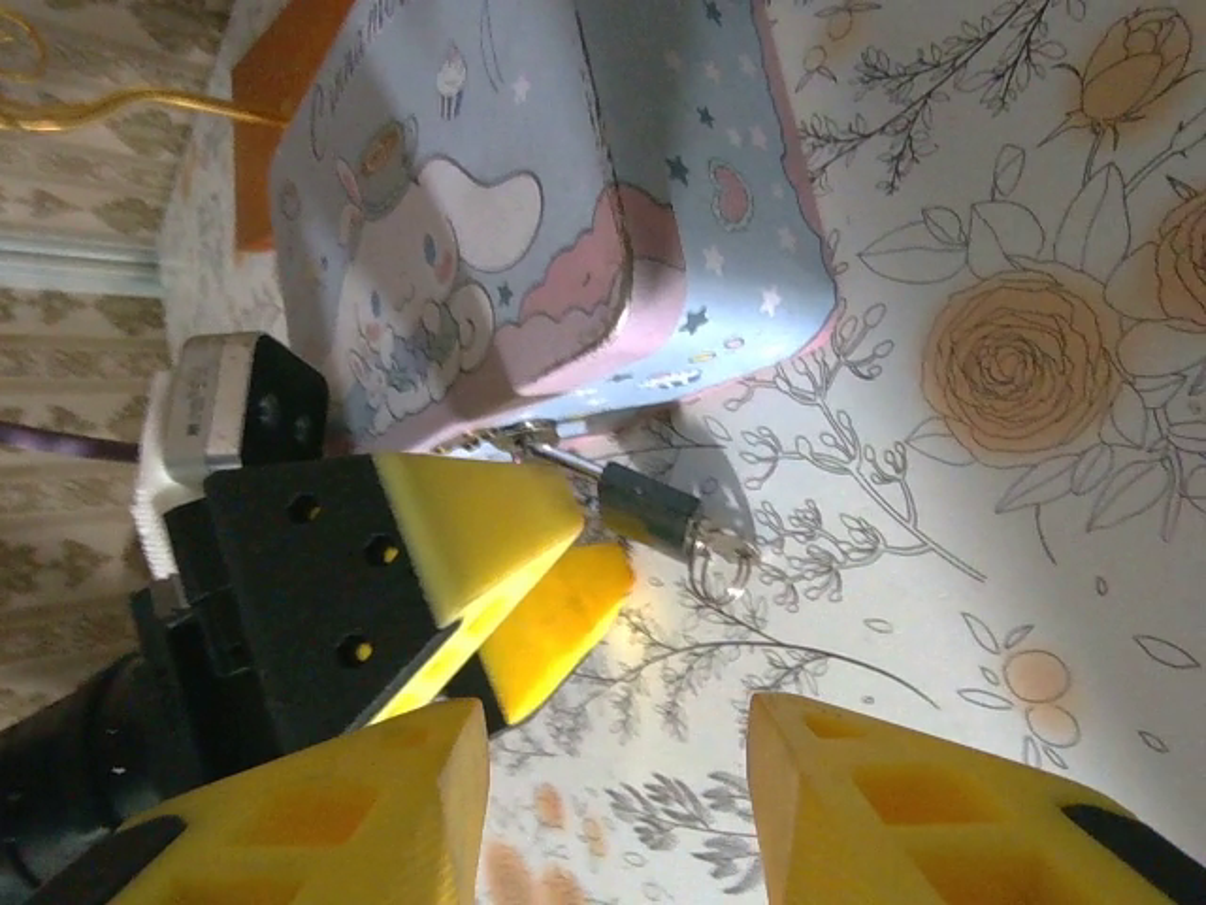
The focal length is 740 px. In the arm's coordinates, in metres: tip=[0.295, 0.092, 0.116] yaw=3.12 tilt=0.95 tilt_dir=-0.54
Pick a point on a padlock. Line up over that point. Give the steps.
Padlock: pixel (651, 506)
Spot straight below the gripper: (982, 600)
Error right in the image ≈ -0.080 m
Error up in the image ≈ 0.017 m
Image right, in the arm's axes = (cos(yaw), sin(yaw)) = (cos(3.12), sin(3.12)) = (-1.000, 0.022)
Image up, in the arm's axes = (-sin(yaw), cos(yaw)) = (-0.022, -1.000)
Move = error right × image right + error up × image up = -0.080 × (-1.000, 0.022) + 0.017 × (-0.022, -1.000) = (0.080, -0.019) m
Target = tip + move = (0.295, 0.092) + (0.080, -0.019) = (0.375, 0.073) m
Length of the move = √(0.080² + (-0.019)²) = 0.082 m
Lined up to begin with (within 0.02 m)? 0.082 ≥ 0.02, so no
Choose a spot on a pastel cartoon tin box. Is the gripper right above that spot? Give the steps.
Pastel cartoon tin box: pixel (547, 208)
Spot straight below the gripper: (982, 600)
Error right in the image ≈ -0.051 m
Error up in the image ≈ 0.083 m
Image right, in the arm's axes = (cos(yaw), sin(yaw)) = (cos(3.12), sin(3.12)) = (-1.000, 0.022)
Image up, in the arm's axes = (-sin(yaw), cos(yaw)) = (-0.022, -1.000)
Move = error right × image right + error up × image up = -0.051 × (-1.000, 0.022) + 0.083 × (-0.022, -1.000) = (0.049, -0.084) m
Target = tip + move = (0.295, 0.092) + (0.049, -0.084) = (0.344, 0.008) m
Length of the move = √(0.049² + (-0.084)²) = 0.097 m
Lined up (within 0.02 m)? 0.097 ≥ 0.02, so no
